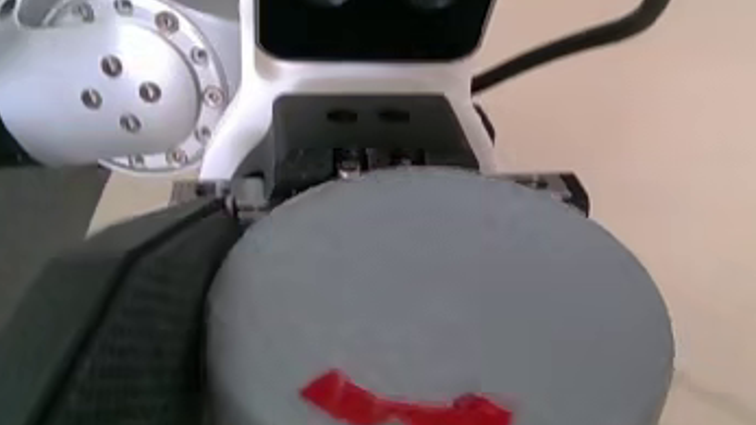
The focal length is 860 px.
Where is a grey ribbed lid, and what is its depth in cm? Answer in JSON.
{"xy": [436, 380], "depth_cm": 7.6}
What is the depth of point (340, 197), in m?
0.097
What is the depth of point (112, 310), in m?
0.067
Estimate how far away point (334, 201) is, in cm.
9.6
